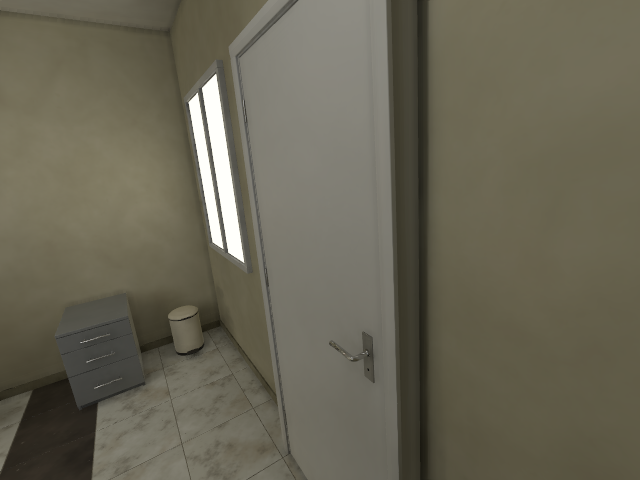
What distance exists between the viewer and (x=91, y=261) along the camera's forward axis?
8.417 ft

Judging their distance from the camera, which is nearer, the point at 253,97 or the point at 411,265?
the point at 411,265

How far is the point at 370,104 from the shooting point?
0.703 metres

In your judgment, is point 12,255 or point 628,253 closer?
point 628,253

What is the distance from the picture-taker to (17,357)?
2412 millimetres

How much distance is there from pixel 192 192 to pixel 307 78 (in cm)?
230.7

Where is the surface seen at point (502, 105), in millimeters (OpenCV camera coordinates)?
(331, -244, 570)

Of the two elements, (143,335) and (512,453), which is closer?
(512,453)

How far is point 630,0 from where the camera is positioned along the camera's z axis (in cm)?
41.3

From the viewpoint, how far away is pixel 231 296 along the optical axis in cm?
263.1

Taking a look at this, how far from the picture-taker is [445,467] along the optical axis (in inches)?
34.72

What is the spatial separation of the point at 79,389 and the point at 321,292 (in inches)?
86.01

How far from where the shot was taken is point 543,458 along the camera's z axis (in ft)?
2.091

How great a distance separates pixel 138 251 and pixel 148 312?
0.574 m

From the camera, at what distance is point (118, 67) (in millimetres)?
2455

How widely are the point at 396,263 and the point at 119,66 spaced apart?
283.6cm

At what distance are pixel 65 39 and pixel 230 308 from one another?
2353 mm

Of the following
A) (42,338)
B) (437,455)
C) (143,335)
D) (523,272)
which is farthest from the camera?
(143,335)

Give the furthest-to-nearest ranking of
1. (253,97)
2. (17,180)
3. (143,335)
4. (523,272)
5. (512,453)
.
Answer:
1. (143,335)
2. (17,180)
3. (253,97)
4. (512,453)
5. (523,272)

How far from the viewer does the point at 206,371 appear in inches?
99.61

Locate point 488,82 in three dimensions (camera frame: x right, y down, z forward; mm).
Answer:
(312, -292, 582)

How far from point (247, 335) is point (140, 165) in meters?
1.676

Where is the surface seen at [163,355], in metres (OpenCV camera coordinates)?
(-1.398, 1.032, 2.805)
